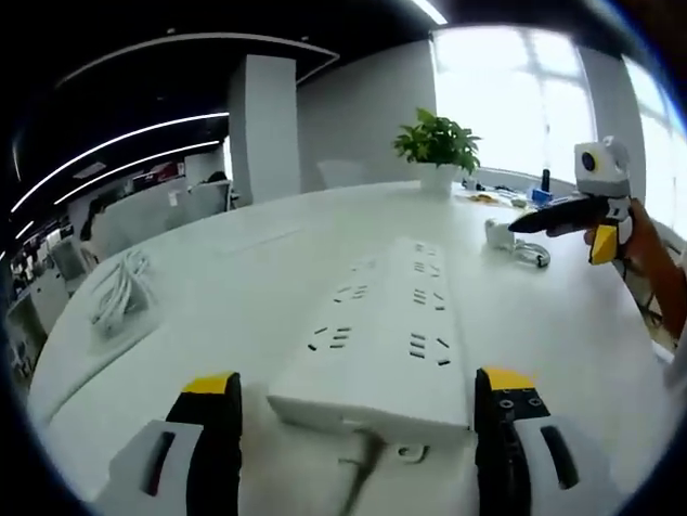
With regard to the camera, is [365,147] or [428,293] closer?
[428,293]

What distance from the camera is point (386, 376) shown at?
0.079 m

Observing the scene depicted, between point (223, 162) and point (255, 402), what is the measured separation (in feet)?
18.956

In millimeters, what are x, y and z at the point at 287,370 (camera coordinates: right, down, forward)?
(-26, 50, 93)

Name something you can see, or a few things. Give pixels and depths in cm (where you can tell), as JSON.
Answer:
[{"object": "charger", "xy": [501, 234], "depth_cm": 27.5}, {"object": "coiled white cable", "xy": [116, 289]}, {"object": "potted plant", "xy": [438, 142], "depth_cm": 75.1}, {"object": "desk", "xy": [212, 321], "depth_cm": 16.4}, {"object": "white power strip", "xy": [380, 333], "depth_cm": 10.3}]

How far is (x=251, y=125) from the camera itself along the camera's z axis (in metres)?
2.373

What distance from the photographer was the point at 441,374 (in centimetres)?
8.1

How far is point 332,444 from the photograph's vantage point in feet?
0.247

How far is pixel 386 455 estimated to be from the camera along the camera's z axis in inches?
2.78

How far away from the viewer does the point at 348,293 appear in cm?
14.8

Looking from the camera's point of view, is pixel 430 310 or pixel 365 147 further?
pixel 365 147

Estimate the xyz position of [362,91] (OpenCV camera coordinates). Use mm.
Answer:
(222, -2158, 2397)

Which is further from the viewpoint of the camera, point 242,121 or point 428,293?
point 242,121

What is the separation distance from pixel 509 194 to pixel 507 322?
4.207ft

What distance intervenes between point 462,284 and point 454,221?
270 mm

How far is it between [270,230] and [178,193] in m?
0.780

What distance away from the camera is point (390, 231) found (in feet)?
1.194

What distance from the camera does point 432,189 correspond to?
0.832 meters
